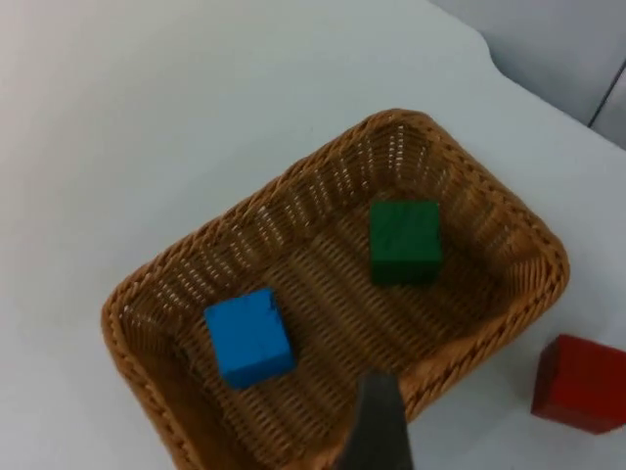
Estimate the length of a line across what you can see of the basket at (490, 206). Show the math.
True size ~ 29.1 cm
Edge pixels: (154, 424), (505, 189)
Apparent size = sqrt((505 - 154)**2 + (424 - 189)**2) = 422 px
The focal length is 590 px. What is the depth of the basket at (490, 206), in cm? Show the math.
Distance = focal length * true size / apparent size = 590 * 29.1 / 422 = 40.7 cm
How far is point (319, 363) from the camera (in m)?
0.445
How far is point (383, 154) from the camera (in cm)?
48.3
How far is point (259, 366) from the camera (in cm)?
40.6
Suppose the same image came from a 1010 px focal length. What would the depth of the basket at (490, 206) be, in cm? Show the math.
Distance = focal length * true size / apparent size = 1010 * 29.1 / 422 = 69.6 cm
